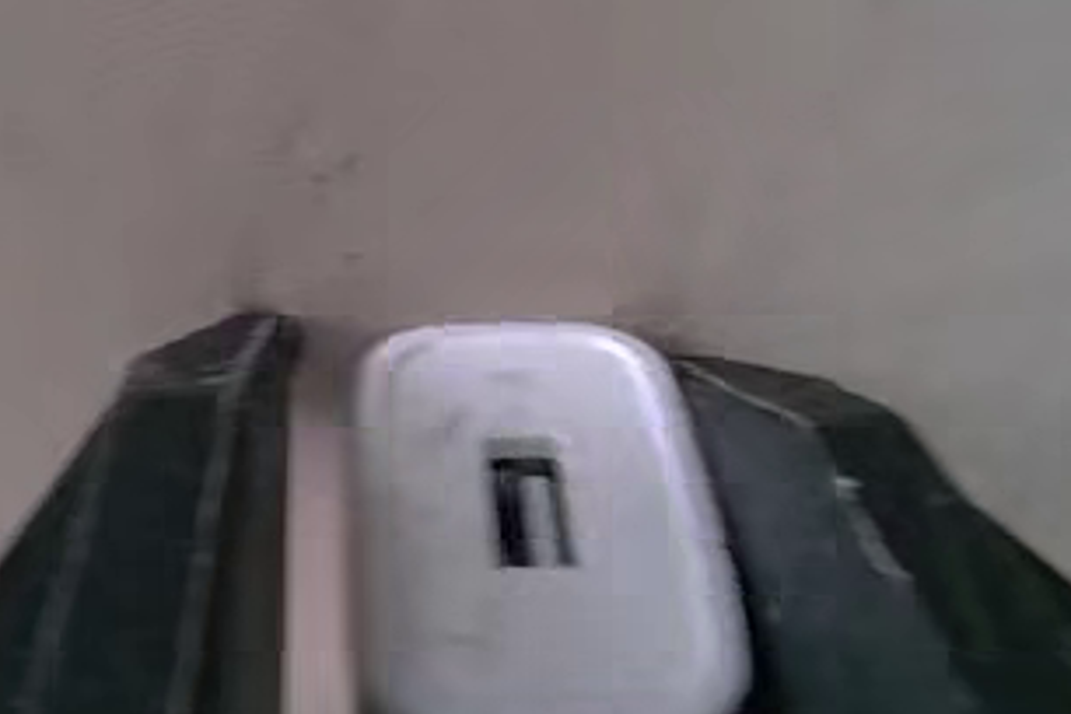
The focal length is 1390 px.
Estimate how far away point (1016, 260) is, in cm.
10.2
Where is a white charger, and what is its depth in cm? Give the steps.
Pixel: (547, 600)
Edges: (361, 693), (745, 678)
Size in pixels = √((745 − 361)² + (693 − 678)²) = 384 px
Physical size ≈ 2.2 cm
Distance from the camera = focal length × physical size ÷ size in pixels = 1390 × 2.2 ÷ 384 = 8.0 cm
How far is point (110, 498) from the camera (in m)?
0.074
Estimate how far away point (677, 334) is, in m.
0.106
